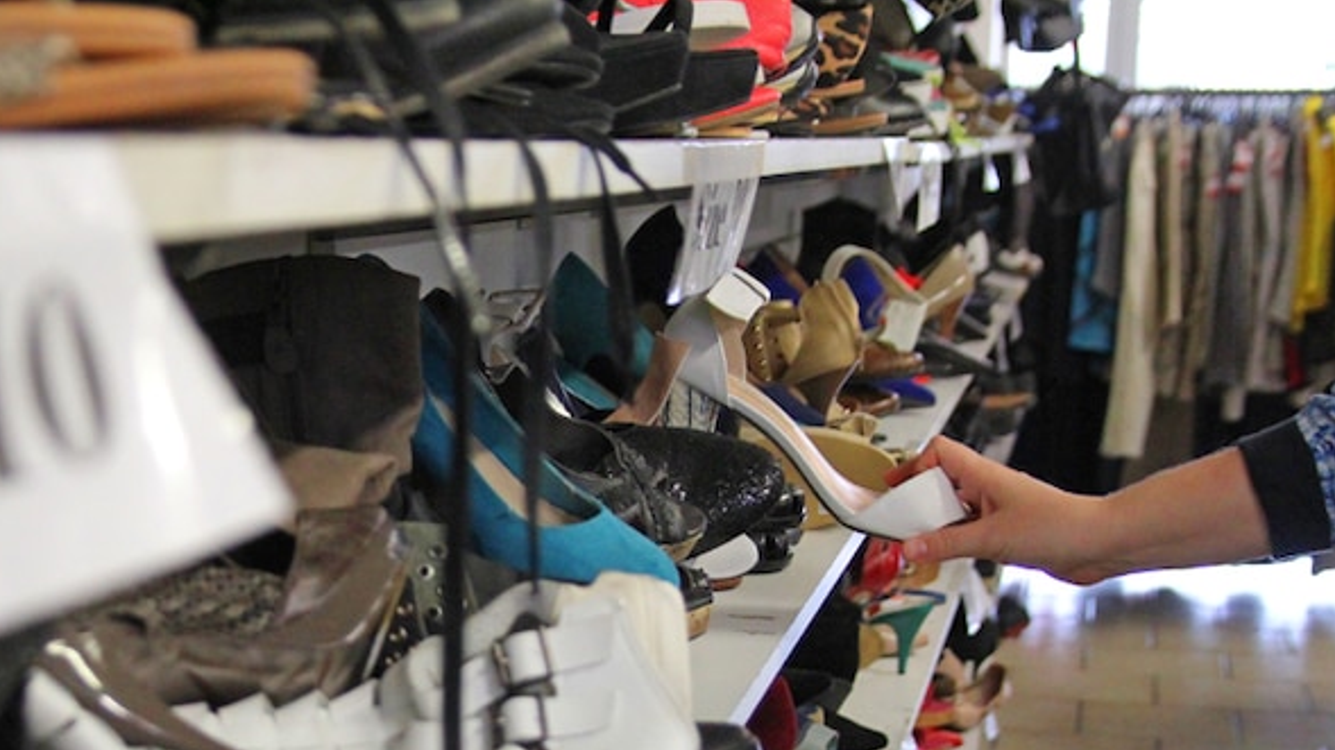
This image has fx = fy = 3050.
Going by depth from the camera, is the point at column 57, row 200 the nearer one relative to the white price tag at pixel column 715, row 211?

yes

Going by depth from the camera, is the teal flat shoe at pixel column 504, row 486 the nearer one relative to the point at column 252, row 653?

no

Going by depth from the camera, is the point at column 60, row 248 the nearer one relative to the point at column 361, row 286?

yes

